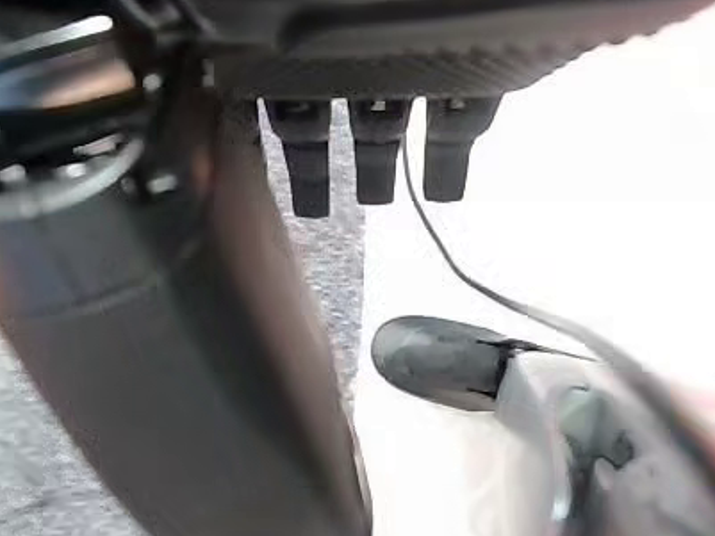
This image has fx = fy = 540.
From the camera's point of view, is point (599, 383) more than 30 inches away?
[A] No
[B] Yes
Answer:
[A]
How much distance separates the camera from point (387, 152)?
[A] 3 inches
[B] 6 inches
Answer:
[B]
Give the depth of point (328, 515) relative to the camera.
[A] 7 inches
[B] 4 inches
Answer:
[B]
